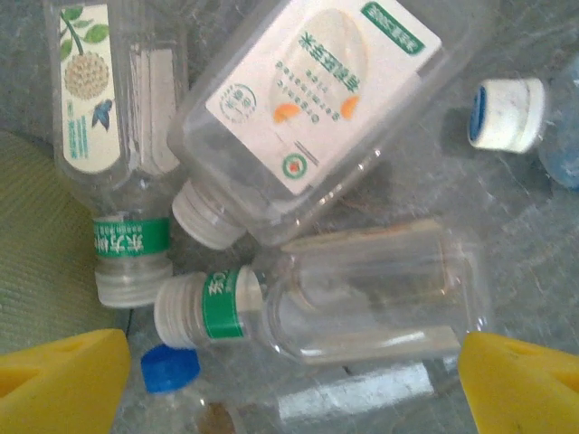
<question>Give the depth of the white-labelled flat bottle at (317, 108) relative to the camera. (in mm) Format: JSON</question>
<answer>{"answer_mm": 153}</answer>
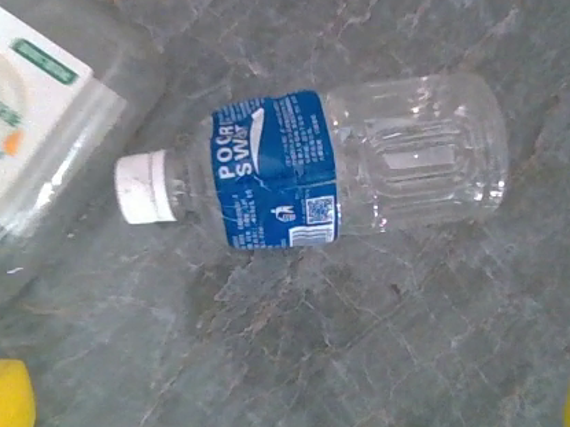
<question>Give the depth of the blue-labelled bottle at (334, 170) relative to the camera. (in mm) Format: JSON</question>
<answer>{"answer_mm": 209}</answer>
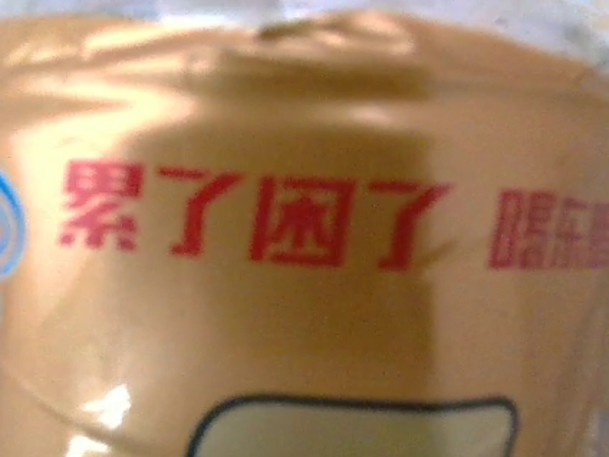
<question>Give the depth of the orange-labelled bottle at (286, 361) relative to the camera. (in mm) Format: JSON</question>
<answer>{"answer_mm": 54}</answer>
